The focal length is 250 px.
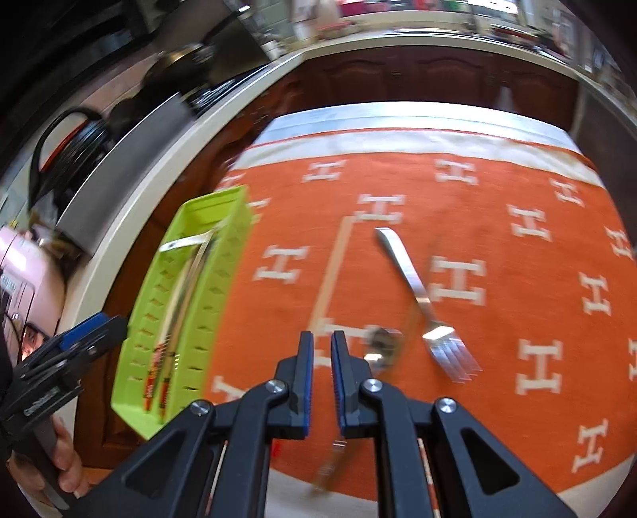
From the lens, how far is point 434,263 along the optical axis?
0.201 metres

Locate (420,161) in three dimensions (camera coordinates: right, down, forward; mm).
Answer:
(129, -145, 269)

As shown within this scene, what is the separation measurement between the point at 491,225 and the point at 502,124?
0.879 feet

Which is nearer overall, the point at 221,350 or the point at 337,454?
the point at 337,454

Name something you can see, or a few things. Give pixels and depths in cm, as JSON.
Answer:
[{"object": "orange cloth", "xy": [497, 318], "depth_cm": 15.8}, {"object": "blurred spoon", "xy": [382, 346], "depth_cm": 18.0}]

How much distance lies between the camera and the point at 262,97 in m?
0.522

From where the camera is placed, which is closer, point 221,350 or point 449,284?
point 449,284

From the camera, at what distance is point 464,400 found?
13.9 cm

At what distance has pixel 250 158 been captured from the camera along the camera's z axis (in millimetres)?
400

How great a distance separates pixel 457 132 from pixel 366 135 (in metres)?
0.146

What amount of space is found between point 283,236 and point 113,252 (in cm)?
26.1

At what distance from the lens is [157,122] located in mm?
320

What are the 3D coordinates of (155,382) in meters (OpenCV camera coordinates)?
(-0.197, 0.129, 0.222)

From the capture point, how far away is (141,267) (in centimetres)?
32.9

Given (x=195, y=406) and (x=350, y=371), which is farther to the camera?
(x=350, y=371)

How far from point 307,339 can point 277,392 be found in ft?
0.128

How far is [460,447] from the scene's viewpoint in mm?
46

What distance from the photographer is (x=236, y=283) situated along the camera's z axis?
259 mm
